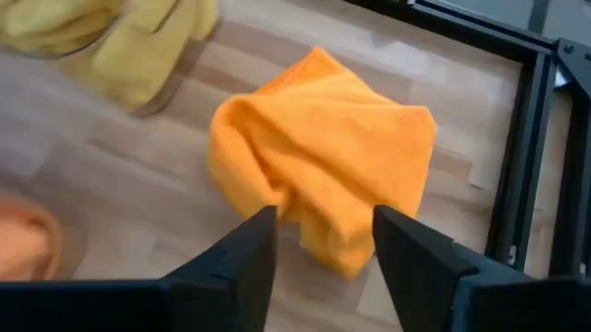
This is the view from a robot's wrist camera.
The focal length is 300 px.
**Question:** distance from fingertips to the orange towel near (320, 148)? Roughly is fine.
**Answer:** I estimate 118 millimeters.

